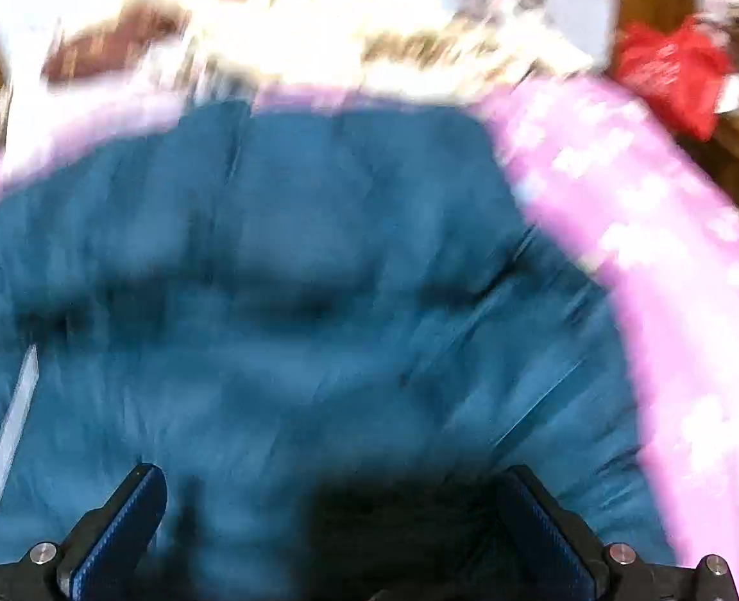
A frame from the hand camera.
the pale zip tape at (0, 465) observed depth (m): 0.11
camera depth of the spot at pixel (331, 513) (m): 0.11
camera proximity the spot at pixel (106, 124) vs the spot at pixel (506, 518): spot at pixel (506, 518)
